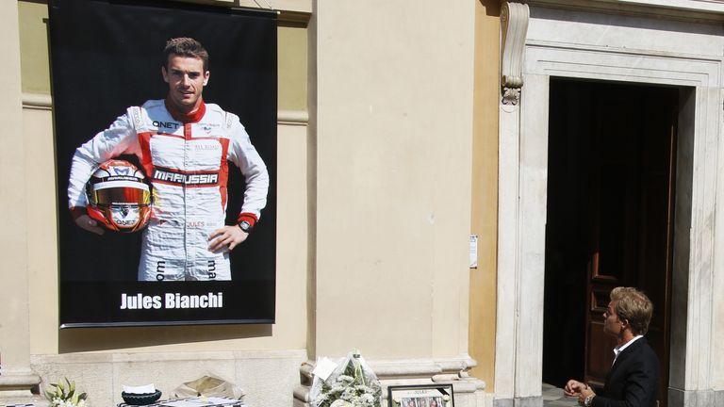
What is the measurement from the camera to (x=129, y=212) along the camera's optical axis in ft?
21.4

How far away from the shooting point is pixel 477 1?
25.0 feet

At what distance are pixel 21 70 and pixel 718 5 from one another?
19.5 ft

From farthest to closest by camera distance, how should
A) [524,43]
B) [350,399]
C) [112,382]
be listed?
[524,43], [112,382], [350,399]

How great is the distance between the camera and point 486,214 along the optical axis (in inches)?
300

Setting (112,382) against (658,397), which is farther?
(658,397)

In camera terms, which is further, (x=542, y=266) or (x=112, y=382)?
(x=542, y=266)

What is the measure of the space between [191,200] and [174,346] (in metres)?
1.09

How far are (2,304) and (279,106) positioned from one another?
8.08 feet

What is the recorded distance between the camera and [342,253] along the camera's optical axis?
22.8 feet

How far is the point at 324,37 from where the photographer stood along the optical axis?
6.88m

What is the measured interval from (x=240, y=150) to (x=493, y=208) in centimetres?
222

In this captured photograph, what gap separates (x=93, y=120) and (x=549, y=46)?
3.85 metres

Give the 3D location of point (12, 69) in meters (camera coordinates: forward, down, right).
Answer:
(6.19, -0.92, -2.39)

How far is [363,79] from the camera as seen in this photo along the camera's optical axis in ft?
22.9

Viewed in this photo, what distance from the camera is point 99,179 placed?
643cm

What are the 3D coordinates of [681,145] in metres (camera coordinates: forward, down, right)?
(8.55, -0.55, 3.02)

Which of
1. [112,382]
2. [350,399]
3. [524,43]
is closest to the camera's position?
[350,399]

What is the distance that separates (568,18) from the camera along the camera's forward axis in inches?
309

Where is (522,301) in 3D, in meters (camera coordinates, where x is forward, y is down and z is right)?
(7.68, 0.83, 1.36)

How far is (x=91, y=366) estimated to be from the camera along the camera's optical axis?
643 cm

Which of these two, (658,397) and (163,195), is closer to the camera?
(163,195)

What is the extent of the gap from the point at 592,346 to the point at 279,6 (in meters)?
5.11
